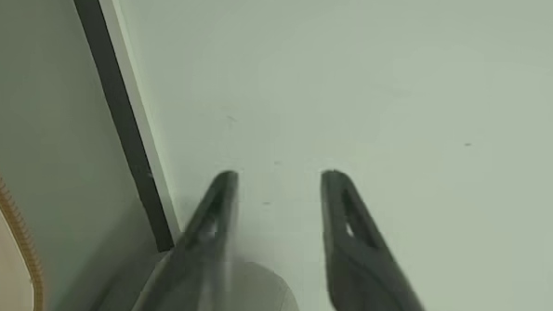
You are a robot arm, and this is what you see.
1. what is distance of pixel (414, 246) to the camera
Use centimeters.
About 73.7 cm.
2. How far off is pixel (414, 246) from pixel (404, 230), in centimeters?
I get 3.2 cm.
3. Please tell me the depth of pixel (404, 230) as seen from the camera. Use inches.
About 28.9 in.
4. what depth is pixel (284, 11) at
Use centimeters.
It's about 60.6 cm away.
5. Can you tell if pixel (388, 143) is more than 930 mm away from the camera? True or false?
False
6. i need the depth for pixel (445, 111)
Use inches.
25.4 in, roughly.
